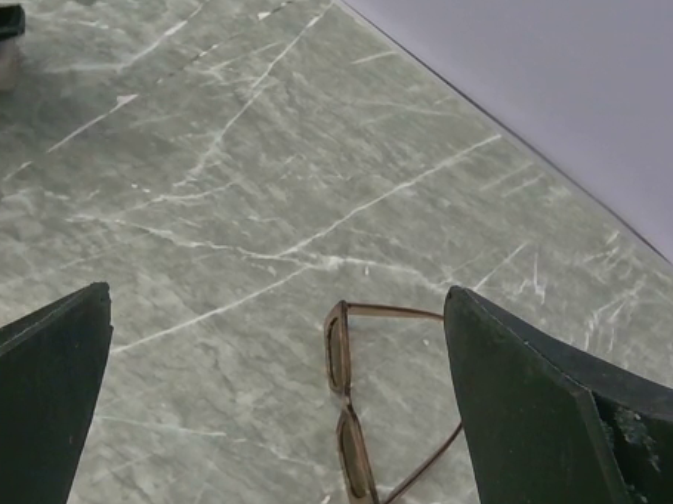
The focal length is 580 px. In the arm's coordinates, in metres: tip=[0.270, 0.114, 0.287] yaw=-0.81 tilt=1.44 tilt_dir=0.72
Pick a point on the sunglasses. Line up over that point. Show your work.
Sunglasses: at (355, 457)
Where the gripper would land: (172, 475)
Error right in the image ≈ 0.121 m
Error up in the image ≈ 0.016 m
Image right, in the arm's axes = (cos(yaw), sin(yaw)) = (cos(-0.81), sin(-0.81)) = (0.689, -0.724)
Image up, in the arm's axes = (-sin(yaw), cos(yaw)) = (0.724, 0.689)
Move = error right × image right + error up × image up = 0.121 × (0.689, -0.724) + 0.016 × (0.724, 0.689) = (0.095, -0.077) m
Target = tip + move = (0.270, 0.114) + (0.095, -0.077) = (0.365, 0.037) m
Length of the move = √(0.095² + (-0.077)²) = 0.122 m
Lined up to begin with (within 0.02 m)? 0.122 ≥ 0.02, so no
